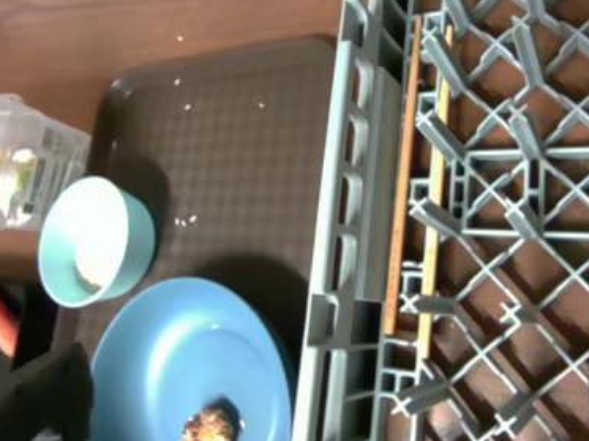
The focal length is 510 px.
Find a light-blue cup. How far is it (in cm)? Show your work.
Pixel: (100, 223)
Endpoints: (58, 303), (128, 193)
Apparent span = √((128 - 58)² + (303 - 193)²) = 130 px
True span ≈ 12.5 cm
Depth = focal length · true span / apparent span = 510 · 12.5 / 130 = 49.0 cm
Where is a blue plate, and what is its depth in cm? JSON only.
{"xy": [187, 356], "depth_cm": 44.1}
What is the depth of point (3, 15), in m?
0.727
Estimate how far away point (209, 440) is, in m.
0.392
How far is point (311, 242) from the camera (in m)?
0.415
